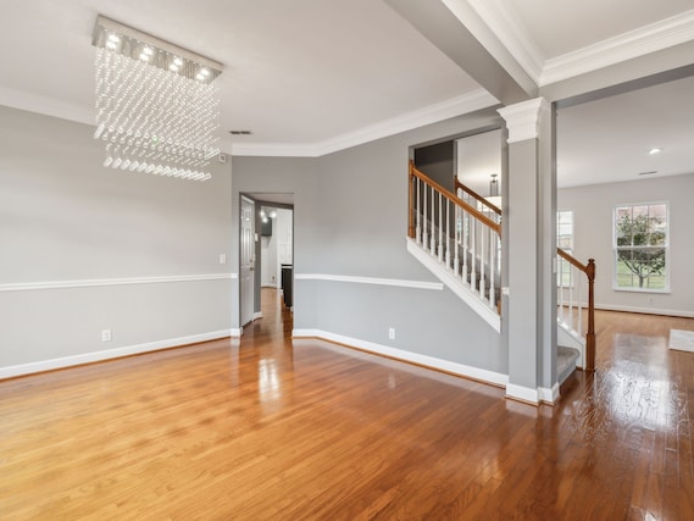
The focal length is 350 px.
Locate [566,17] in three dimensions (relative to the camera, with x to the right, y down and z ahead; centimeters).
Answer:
(137, -152, 216)

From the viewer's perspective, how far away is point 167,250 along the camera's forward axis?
451cm

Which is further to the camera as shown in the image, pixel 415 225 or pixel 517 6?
pixel 415 225

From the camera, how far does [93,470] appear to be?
6.73 feet

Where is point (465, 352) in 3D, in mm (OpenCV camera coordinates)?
(1177, 906, 3458)

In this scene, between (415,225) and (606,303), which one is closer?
(415,225)

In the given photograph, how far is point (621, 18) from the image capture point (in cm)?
215

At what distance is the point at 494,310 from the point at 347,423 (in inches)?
67.0

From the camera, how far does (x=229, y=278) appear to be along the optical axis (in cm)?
510

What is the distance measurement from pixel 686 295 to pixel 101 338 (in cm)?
949

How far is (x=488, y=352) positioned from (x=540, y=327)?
608 millimetres

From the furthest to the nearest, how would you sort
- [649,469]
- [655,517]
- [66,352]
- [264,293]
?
[264,293]
[66,352]
[649,469]
[655,517]

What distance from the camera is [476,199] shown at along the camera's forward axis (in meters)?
4.39

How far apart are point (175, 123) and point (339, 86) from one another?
6.17 feet

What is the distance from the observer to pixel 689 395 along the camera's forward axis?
2.94 m

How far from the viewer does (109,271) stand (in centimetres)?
406

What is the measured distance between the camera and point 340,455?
215 centimetres

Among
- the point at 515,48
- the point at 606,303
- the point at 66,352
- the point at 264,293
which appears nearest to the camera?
the point at 515,48

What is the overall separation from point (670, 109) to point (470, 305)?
3.01 meters

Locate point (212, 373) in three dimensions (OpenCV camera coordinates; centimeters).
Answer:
(-135, 115, 364)

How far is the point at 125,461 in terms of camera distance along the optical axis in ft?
6.99

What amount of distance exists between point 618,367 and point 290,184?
15.0 feet

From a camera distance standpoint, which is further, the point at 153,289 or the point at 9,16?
the point at 153,289
